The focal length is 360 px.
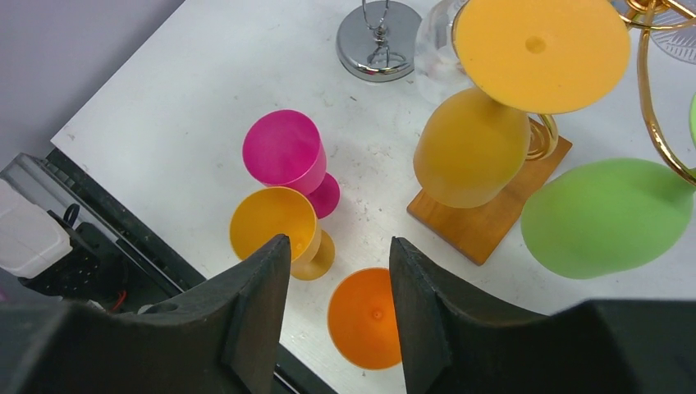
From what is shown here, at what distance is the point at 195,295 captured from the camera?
8.2cm

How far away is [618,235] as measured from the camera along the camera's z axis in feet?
0.707

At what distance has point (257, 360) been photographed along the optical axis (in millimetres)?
89

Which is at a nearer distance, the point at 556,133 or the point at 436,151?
the point at 436,151

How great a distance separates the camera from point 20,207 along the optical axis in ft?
1.091

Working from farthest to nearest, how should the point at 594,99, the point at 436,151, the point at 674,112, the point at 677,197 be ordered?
the point at 674,112 > the point at 436,151 > the point at 677,197 > the point at 594,99

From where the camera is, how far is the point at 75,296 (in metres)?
0.426

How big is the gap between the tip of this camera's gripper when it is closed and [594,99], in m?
0.125

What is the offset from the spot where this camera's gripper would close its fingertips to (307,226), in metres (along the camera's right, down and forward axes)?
(-0.036, 0.013, 0.220)

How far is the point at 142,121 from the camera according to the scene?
23.28 inches

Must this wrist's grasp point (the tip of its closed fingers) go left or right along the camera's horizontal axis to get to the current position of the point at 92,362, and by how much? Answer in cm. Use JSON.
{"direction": "left", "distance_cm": 2.3}

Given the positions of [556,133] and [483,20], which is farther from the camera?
[556,133]

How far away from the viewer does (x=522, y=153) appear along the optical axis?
24.4cm

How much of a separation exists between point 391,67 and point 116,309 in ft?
1.754

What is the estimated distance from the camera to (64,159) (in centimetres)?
59.4

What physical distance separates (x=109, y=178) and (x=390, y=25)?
51.5 cm

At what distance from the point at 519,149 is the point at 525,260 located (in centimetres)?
27.9

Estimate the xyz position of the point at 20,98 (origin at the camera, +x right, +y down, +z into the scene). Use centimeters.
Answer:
(-50.5, -15.3, 54.8)

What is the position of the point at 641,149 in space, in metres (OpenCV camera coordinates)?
(0.408, -0.064, 0.485)

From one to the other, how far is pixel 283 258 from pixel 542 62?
141mm

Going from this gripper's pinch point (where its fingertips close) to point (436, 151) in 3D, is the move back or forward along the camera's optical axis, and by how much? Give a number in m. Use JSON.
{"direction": "forward", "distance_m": 0.111}

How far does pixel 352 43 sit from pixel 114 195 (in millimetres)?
449

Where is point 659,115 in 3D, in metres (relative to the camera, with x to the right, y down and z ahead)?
(0.443, -0.114, 0.496)

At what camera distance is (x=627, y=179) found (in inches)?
8.44

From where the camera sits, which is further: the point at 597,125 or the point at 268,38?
the point at 268,38

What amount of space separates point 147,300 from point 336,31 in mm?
509

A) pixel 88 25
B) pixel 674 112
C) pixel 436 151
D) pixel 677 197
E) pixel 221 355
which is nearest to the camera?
pixel 221 355
